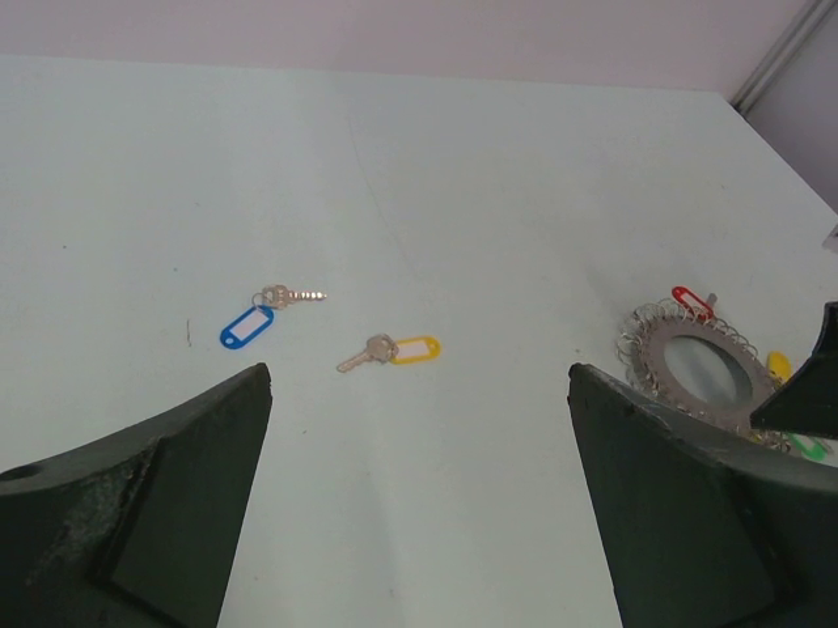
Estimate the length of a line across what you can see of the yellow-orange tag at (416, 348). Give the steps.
Physical span ≈ 3.7 cm
Edge pixels: (398, 352), (439, 345)
Apparent span = √((439 - 398)² + (352 - 345)²) = 42 px
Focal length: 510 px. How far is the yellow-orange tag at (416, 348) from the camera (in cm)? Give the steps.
Depth = focal length × physical span / apparent span = 510 × 3.7 / 42 = 44.9 cm
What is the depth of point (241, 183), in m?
0.508
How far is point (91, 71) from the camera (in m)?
0.556
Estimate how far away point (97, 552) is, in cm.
7.1
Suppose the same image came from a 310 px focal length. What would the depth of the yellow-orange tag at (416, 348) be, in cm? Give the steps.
Depth = focal length × physical span / apparent span = 310 × 3.7 / 42 = 27.3 cm
